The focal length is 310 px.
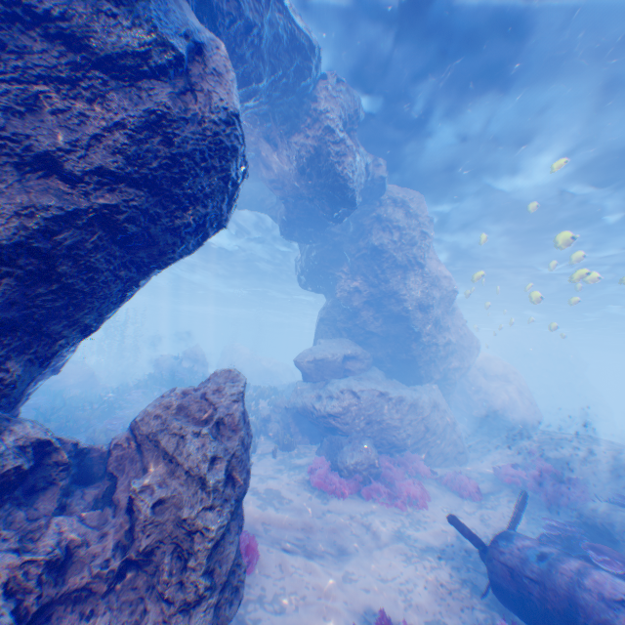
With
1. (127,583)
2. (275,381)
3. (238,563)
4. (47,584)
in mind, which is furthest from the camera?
(275,381)

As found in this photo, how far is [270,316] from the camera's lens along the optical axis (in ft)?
208

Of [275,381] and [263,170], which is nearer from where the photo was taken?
[263,170]

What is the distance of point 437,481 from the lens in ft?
41.4

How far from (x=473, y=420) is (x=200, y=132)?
78.6 feet

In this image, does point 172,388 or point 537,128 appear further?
point 537,128

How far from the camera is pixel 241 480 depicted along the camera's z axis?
201 inches

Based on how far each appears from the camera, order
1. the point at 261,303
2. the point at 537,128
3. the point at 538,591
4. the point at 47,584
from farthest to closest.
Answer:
the point at 261,303 → the point at 537,128 → the point at 538,591 → the point at 47,584

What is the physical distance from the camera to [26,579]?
11.3 ft

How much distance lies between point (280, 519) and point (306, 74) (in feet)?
39.4

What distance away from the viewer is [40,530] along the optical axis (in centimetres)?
394

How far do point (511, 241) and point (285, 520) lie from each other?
19.4 metres

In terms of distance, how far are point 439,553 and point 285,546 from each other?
13.9 ft

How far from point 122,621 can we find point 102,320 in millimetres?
3983

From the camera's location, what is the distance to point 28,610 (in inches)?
132

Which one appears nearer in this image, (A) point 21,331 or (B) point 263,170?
(A) point 21,331

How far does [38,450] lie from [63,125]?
4.24m

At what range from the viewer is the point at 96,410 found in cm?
1445

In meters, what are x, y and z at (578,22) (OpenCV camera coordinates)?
(6.47, -7.04, 7.59)

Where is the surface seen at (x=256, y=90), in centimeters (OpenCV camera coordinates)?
(-143, -565, 795)

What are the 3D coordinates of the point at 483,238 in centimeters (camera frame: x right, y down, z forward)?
(792, -341, 1444)

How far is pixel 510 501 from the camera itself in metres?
11.5

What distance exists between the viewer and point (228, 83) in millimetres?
4766
